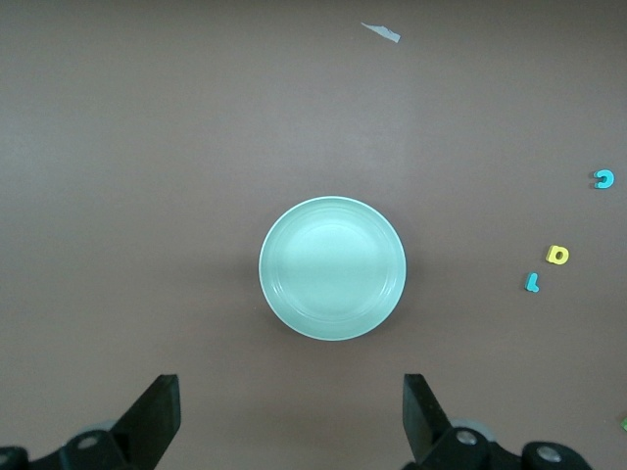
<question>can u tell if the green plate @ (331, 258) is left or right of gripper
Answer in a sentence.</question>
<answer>The green plate @ (331, 258) is positioned to the gripper's right.</answer>
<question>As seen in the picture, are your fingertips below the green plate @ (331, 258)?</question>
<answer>Yes.</answer>
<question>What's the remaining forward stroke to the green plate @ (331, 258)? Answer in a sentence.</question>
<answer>The fingertips would draw level with the green plate @ (331, 258) after a forward move of 36.6 centimeters.</answer>
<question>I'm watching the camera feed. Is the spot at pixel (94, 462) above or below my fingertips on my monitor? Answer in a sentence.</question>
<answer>In the image, the spot at pixel (94, 462) is below the fingertips.</answer>
